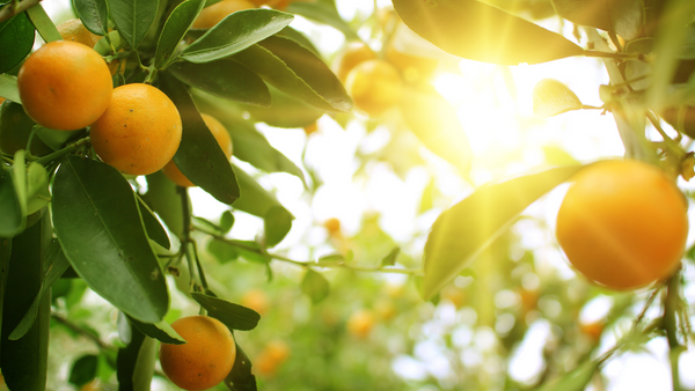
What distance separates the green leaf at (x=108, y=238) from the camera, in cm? It's roughly 21.3 cm from the lens.
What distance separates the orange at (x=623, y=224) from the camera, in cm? It's roughly 19.0 cm from the lens.
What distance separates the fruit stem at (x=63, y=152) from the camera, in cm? It's roughly 23.1 cm from the lens.
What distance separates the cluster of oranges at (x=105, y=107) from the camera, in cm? It's roughly 21.8 cm from the lens.
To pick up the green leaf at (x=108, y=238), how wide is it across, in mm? 36 mm
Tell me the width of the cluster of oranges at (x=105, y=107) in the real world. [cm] Roughly 10.2 cm.
